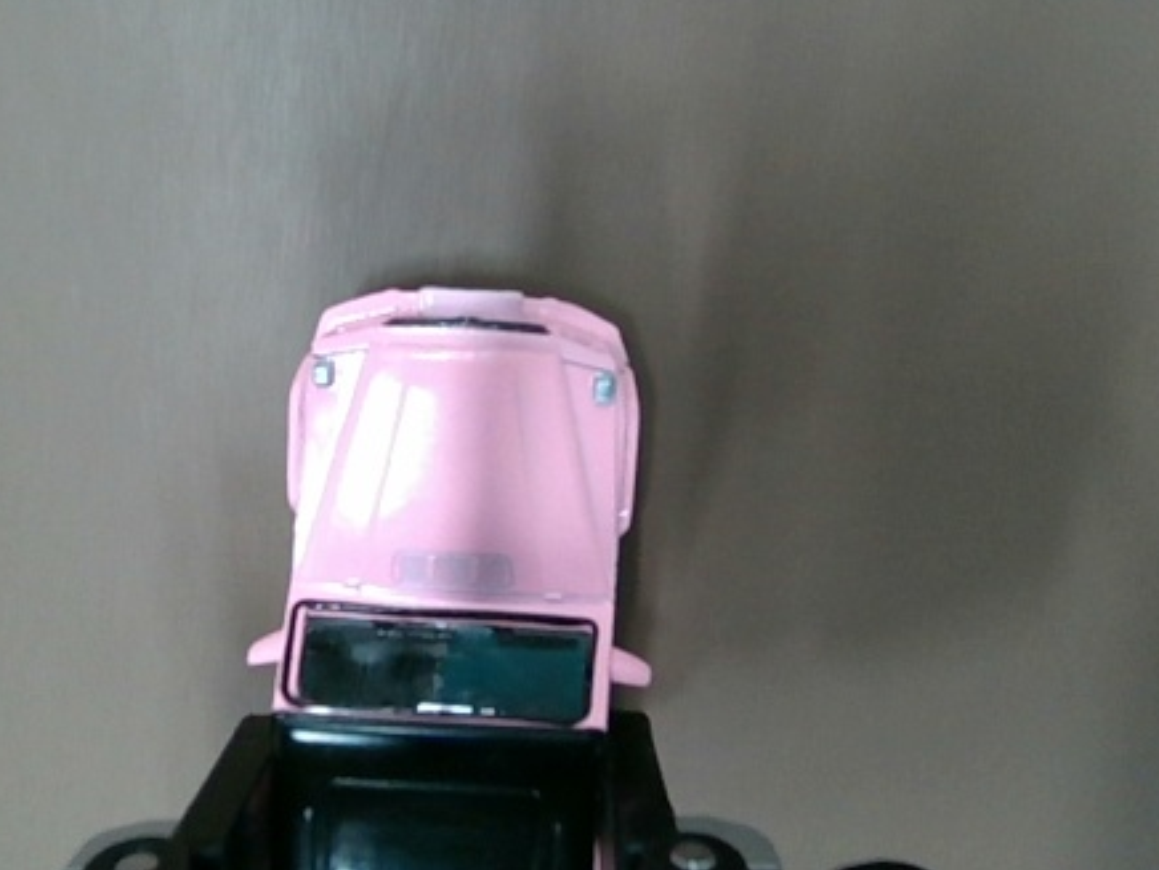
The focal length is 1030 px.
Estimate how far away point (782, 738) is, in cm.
18.1
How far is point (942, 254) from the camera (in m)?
0.164
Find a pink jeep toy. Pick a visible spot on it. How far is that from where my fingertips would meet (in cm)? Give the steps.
Where the fingertips would meet: pixel (440, 766), depth ≈ 16.4 cm
Pink jeep toy: pixel (463, 419), depth ≈ 14.3 cm
Ahead = object depth - fingertip depth = 14.3 - 16.4 = -2.1 cm
Right of the fingertips ≈ 0.5 cm
Down from the fingertips ≈ -5.6 cm
Total distance = sqrt(ahead^2 + right^2 + down^2) = sqrt((-2.1)^2 + 0.5^2 + (-5.6)^2) = 6.0 cm
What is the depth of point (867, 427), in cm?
17.0
